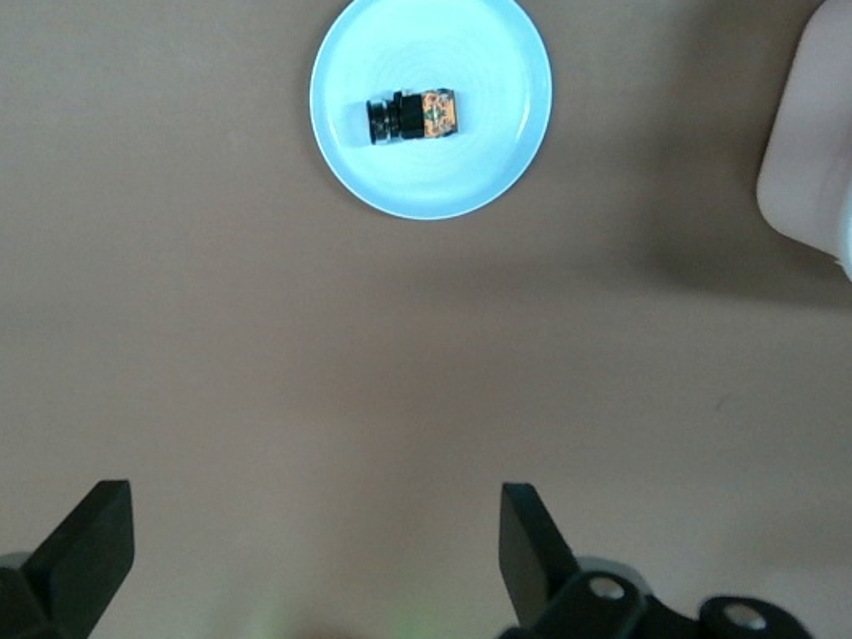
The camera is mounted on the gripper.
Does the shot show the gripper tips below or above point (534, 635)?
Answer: Above.
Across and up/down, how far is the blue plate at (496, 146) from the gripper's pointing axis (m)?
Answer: 0.123 m to the right, 0.141 m up.
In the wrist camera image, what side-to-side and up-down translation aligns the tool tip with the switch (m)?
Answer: 0.053 m to the right, 0.156 m up.
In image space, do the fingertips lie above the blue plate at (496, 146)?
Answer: No.
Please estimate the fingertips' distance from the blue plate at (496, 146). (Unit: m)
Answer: 0.399 m.
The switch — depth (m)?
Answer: 0.473 m.
